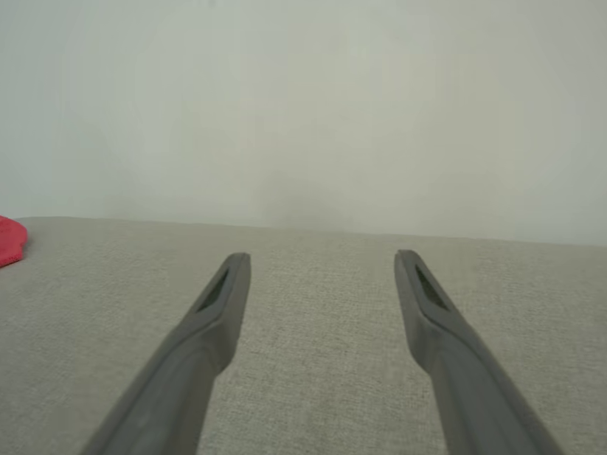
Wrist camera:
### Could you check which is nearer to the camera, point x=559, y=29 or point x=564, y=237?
point x=559, y=29

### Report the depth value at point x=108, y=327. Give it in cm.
28.6 cm

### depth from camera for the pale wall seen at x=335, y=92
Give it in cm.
48.0 cm

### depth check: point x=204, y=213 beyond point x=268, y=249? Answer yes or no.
yes

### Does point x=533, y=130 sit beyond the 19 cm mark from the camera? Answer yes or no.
yes

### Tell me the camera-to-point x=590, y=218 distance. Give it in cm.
44.0 cm

